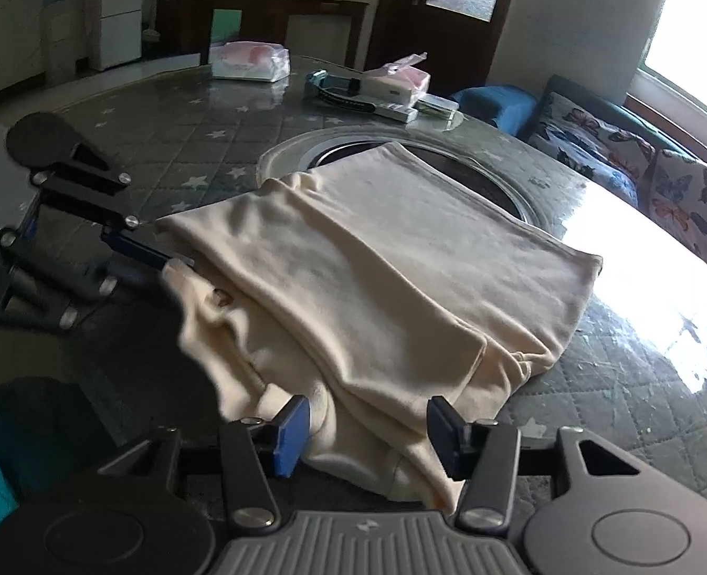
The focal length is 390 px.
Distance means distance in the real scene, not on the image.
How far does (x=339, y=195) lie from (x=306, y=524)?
13.02 inches

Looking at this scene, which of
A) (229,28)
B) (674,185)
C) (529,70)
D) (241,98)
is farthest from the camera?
(229,28)

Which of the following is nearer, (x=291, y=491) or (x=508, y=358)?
(x=291, y=491)

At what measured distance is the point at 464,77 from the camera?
216.7 centimetres

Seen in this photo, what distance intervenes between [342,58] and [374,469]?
2.853 meters

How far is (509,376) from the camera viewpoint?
21.4 centimetres

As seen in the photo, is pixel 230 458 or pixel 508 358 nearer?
pixel 230 458

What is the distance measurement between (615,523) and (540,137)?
1.873m

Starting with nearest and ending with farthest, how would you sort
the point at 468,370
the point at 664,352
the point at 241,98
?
the point at 468,370
the point at 664,352
the point at 241,98

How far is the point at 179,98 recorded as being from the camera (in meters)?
0.517

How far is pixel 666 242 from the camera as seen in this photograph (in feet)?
1.558

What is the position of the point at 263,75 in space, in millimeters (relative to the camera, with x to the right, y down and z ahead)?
(-159, -372, 597)

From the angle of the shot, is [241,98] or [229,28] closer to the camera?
[241,98]

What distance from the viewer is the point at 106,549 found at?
3.9 centimetres

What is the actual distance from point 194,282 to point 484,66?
2326mm

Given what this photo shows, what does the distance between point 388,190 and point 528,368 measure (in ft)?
0.763

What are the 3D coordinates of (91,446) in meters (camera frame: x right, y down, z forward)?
(-0.140, 0.081, 0.159)

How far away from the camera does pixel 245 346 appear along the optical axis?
0.665 feet

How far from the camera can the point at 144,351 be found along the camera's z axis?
0.678ft

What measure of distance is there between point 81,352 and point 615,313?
43.3 cm

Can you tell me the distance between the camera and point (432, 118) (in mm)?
587

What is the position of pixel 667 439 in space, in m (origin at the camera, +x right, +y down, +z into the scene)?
(0.243, 0.114, 0.210)

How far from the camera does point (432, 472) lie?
162mm
